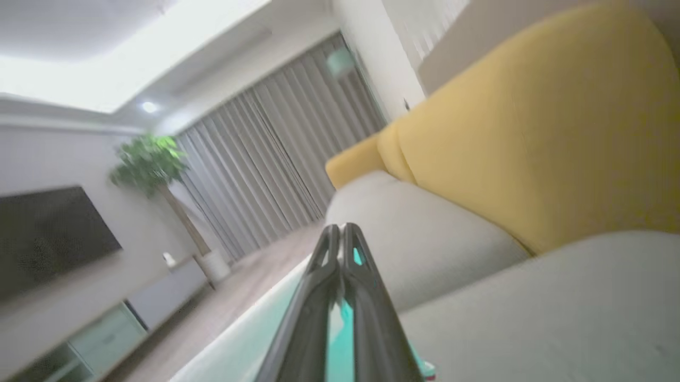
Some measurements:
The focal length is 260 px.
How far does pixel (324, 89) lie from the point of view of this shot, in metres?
Looks like 3.441 metres.
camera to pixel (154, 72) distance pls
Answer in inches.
Pixel (154, 72) sits about 110.6 inches away.
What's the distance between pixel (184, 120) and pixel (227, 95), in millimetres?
They're about 702 millimetres apart.
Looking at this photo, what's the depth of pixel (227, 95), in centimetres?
Approximately 347.8 centimetres.
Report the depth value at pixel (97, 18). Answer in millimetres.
Pixel (97, 18) sits about 1973 millimetres away.
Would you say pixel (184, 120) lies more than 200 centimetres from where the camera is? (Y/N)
Y.
